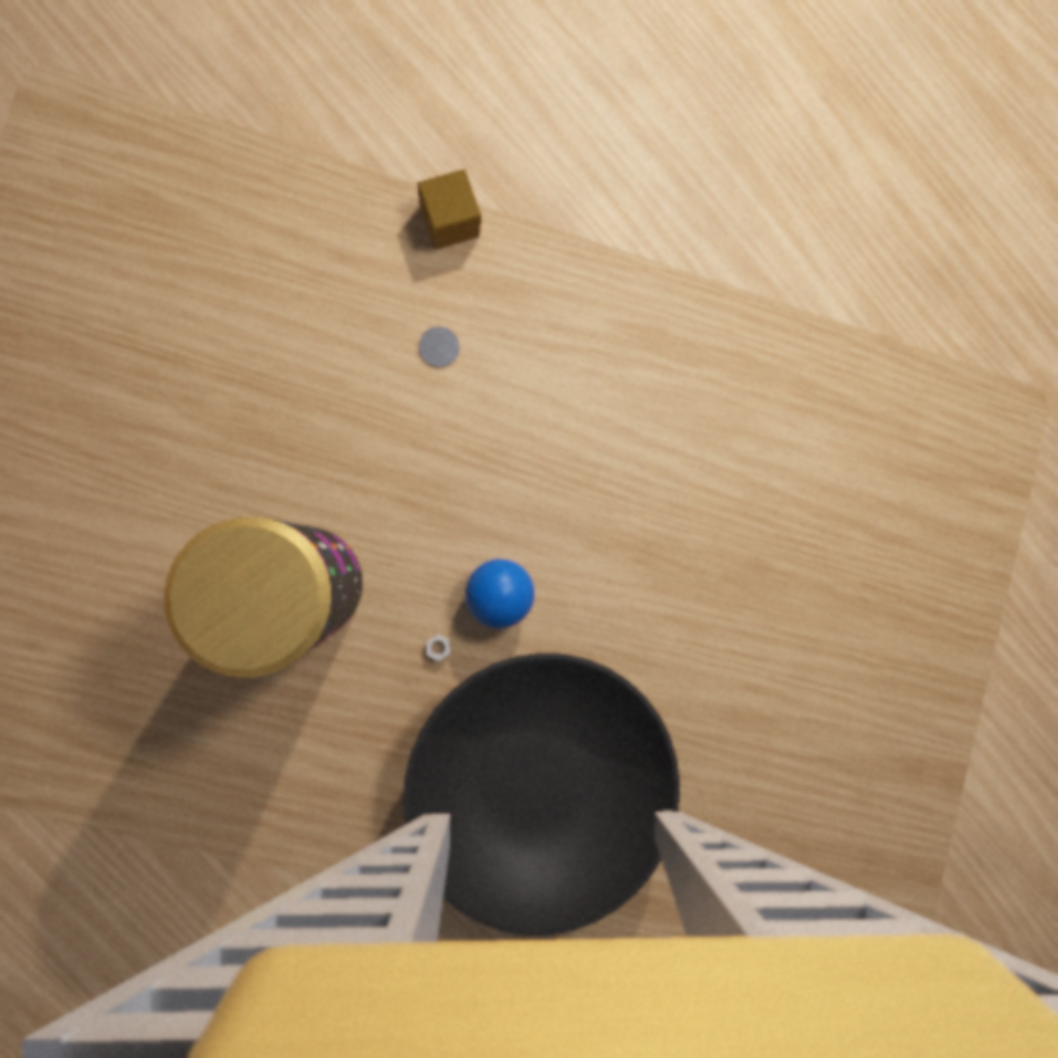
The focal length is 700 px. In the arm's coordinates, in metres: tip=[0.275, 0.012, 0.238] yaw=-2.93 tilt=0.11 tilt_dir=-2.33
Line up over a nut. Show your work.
Nut: pixel (431, 652)
Where the gripper would land: (477, 631)
Offset right in the image ≈ -0.027 m
Offset up in the image ≈ -0.011 m
Image right, in the arm's axes = (cos(yaw), sin(yaw)) = (cos(-2.93), sin(-2.93)) = (-0.978, -0.210)
Image up, in the arm's axes = (-sin(yaw), cos(yaw)) = (0.210, -0.978)
Move = offset right * image right + offset up * image up = -0.027 * (-0.978, -0.210) + (-0.011) * (0.210, -0.978) = (0.024, 0.016) m
Target = tip + move = (0.275, 0.012) + (0.024, 0.016) = (0.299, 0.028) m
Length of the move = sqrt(0.024^2 + 0.016^2) = 0.029 m
Lined up to begin with (within 0.02 m)? 0.029 >= 0.02, so no
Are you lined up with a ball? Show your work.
Ball: pixel (499, 594)
Where the gripper would land: (477, 631)
Offset right in the image ≈ 0.009 m
Offset up in the image ≈ 0.025 m
Image right, in the arm's axes = (cos(yaw), sin(yaw)) = (cos(-2.93), sin(-2.93)) = (-0.978, -0.210)
Image up, in the arm's axes = (-sin(yaw), cos(yaw)) = (0.210, -0.978)
Move = offset right * image right + offset up * image up = 0.009 * (-0.978, -0.210) + 0.025 * (0.210, -0.978) = (-0.004, -0.026) m
Target = tip + move = (0.275, 0.012) + (-0.004, -0.026) = (0.271, -0.014) m
Length of the move = sqrt((-0.004)^2 + (-0.026)^2) = 0.026 m
Lined up (within 0.02 m)? 0.026 >= 0.02, so no
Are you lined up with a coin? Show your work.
Coin: pixel (439, 346)
Where the gripper would land: (477, 631)
Offset right in the image ≈ -0.024 m
Offset up in the image ≈ 0.169 m
Image right, in the arm's axes = (cos(yaw), sin(yaw)) = (cos(-2.93), sin(-2.93)) = (-0.978, -0.210)
Image up, in the arm's axes = (-sin(yaw), cos(yaw)) = (0.210, -0.978)
Move = offset right * image right + offset up * image up = -0.024 * (-0.978, -0.210) + 0.169 * (0.210, -0.978) = (0.059, -0.160) m
Target = tip + move = (0.275, 0.012) + (0.059, -0.160) = (0.334, -0.148) m
Length of the move = sqrt(0.059^2 + (-0.160)^2) = 0.171 m
Lined up (within 0.02 m)? 0.171 >= 0.02, so no
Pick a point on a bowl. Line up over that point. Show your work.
Bowl: pixel (545, 792)
Where the gripper would land: (477, 631)
Offset right in the image ≈ 0.040 m
Offset up in the image ≈ -0.095 m
Image right, in the arm's axes = (cos(yaw), sin(yaw)) = (cos(-2.93), sin(-2.93)) = (-0.978, -0.210)
Image up, in the arm's axes = (-sin(yaw), cos(yaw)) = (0.210, -0.978)
Move = offset right * image right + offset up * image up = 0.040 * (-0.978, -0.210) + (-0.095) * (0.210, -0.978) = (-0.059, 0.085) m
Target = tip + move = (0.275, 0.012) + (-0.059, 0.085) = (0.216, 0.097) m
Length of the move = sqrt((-0.059)^2 + 0.085^2) = 0.103 m
Lined up to begin with (within 0.02 m)? 0.103 >= 0.02, so no
